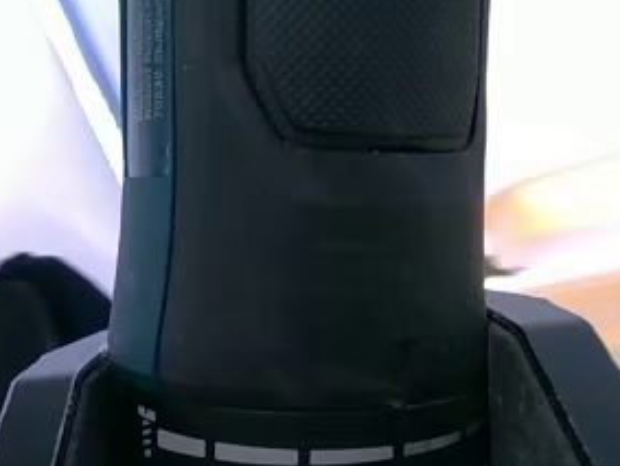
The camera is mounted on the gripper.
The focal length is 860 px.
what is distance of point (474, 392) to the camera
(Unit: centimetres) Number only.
8.3

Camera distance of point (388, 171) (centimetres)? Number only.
7.6

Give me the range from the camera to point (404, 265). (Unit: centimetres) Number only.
7.7

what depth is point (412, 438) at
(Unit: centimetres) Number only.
7.9

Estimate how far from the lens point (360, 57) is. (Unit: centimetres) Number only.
7.4

